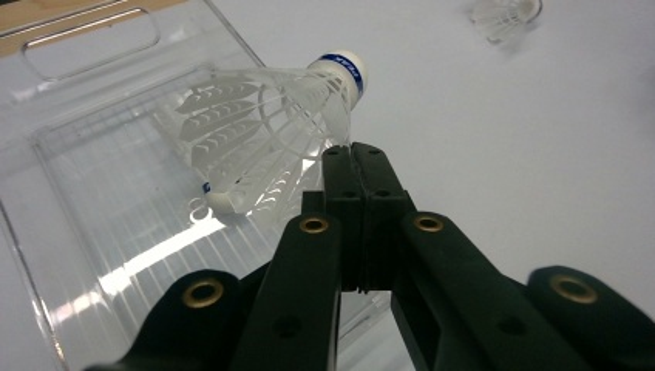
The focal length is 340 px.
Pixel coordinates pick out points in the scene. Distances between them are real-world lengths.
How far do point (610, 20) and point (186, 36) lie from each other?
50.6 centimetres

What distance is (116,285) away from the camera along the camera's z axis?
0.216m

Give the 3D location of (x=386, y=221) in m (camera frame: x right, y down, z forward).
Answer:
(0.015, 0.009, 0.086)

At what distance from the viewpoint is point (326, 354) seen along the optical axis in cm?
4.8

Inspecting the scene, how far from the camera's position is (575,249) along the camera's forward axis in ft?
0.867

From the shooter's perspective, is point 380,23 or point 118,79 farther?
point 380,23

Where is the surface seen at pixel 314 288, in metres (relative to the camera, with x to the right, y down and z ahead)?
(-0.002, 0.018, 0.060)

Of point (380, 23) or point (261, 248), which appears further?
point (380, 23)

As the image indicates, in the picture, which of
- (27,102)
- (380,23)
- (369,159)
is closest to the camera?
(369,159)

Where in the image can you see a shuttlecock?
[263,129]

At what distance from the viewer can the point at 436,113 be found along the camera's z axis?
312mm

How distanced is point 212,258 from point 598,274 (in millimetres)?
290

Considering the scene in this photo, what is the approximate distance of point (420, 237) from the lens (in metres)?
0.074

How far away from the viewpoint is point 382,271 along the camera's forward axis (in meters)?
0.088

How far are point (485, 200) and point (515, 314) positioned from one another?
0.244 meters

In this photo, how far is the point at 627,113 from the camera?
0.343m

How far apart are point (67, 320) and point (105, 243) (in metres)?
0.050

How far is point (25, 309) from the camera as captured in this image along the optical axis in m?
0.204
